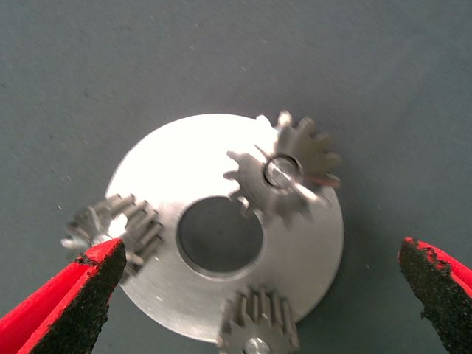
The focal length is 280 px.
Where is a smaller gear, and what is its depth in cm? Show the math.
Pixel: (258, 326)
Edges: (223, 321), (293, 321)
Apparent size = 293 − 223 = 70 px
True size ≈ 3.6 cm
Distance = focal length × true size ÷ apparent size = 280 × 3.6 ÷ 70 = 14.4 cm
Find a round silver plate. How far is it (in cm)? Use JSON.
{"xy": [174, 169], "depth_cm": 14.6}
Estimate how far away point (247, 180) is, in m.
0.12
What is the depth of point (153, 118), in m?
0.15
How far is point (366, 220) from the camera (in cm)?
15.7
